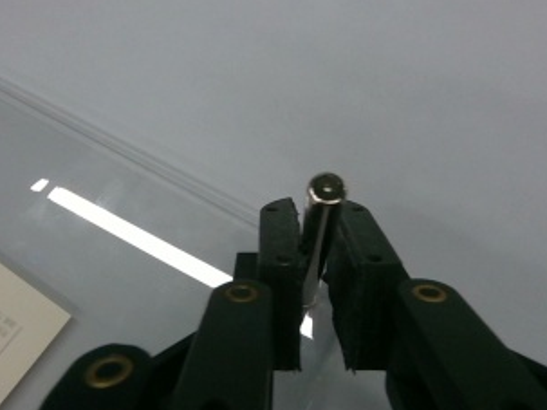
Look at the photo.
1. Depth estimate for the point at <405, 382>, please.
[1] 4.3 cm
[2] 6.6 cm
[2] 6.6 cm
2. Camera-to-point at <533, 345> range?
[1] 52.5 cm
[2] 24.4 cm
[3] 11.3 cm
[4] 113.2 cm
[3] 11.3 cm
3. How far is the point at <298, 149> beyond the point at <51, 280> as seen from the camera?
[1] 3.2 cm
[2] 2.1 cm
[2] 2.1 cm
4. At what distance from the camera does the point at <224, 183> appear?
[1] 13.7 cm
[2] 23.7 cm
[1] 13.7 cm
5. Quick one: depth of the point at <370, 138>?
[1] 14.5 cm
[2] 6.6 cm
[1] 14.5 cm
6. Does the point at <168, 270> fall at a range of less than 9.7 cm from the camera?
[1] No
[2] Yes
[1] No
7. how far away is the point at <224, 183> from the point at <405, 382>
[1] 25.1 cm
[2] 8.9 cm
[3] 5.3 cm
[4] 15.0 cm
[2] 8.9 cm
